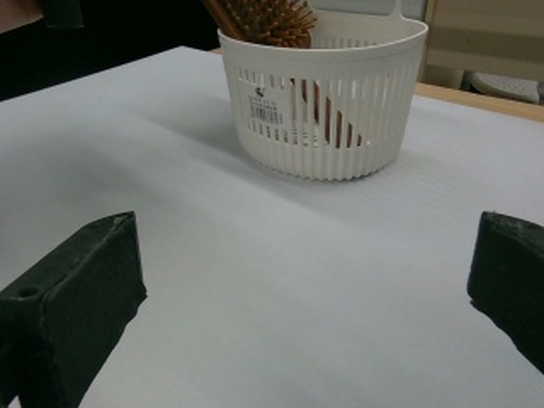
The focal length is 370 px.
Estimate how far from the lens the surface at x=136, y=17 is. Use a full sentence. Seen from the camera, the surface at x=136, y=17 lies at a depth of 100.3 cm.
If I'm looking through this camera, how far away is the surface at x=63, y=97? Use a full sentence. Looking through the camera, the surface at x=63, y=97 is about 48.2 cm away.
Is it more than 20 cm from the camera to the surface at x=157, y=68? yes
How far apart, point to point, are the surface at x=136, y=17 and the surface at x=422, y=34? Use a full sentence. The distance from the surface at x=136, y=17 to the surface at x=422, y=34 is 97.8 cm.
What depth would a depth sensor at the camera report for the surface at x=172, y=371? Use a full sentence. Along the camera's viewing axis, the surface at x=172, y=371 is 17.2 cm out.
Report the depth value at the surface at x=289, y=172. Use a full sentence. Relative to the camera, the surface at x=289, y=172 sits at a depth of 29.2 cm.
